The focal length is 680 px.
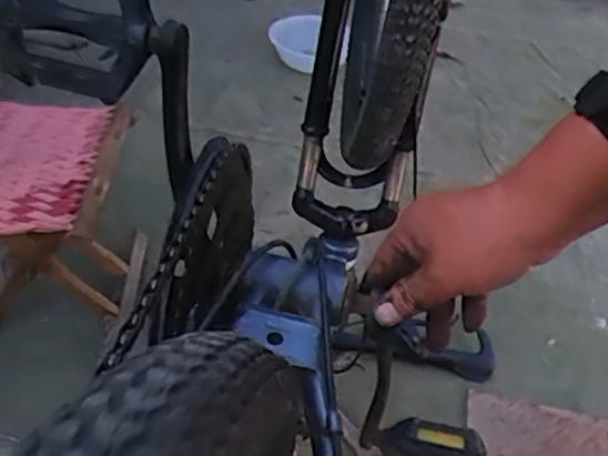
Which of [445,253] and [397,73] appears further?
[397,73]

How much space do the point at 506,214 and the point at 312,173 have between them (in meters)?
0.544

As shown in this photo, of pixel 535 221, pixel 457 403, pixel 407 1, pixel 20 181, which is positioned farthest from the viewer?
pixel 457 403

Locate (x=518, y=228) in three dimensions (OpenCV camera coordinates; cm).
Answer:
(12.1, 0.0, 38.2)

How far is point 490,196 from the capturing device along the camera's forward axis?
0.390 m

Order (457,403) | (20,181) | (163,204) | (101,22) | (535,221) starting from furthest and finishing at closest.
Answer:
(163,204) > (457,403) > (20,181) > (535,221) > (101,22)

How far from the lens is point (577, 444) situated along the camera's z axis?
101.2 centimetres

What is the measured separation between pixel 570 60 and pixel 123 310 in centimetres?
131.9

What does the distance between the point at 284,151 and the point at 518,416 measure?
0.822 m

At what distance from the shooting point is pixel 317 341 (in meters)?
0.416

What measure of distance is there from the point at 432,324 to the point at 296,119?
1.293 meters

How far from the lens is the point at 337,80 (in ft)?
2.974

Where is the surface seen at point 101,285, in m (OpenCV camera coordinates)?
(-0.336, 0.096, 1.117)

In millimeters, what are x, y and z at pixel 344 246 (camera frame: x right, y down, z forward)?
(56, 26, 940)

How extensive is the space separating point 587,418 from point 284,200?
2.316 ft

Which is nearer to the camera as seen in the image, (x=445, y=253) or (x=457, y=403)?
(x=445, y=253)

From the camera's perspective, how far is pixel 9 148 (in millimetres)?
958

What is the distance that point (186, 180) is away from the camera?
389mm

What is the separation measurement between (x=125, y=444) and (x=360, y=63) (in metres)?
0.854

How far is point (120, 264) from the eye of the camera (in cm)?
120.7

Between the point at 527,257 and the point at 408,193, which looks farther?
the point at 408,193

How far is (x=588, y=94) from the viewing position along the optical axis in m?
0.363

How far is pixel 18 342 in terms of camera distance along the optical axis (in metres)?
1.098
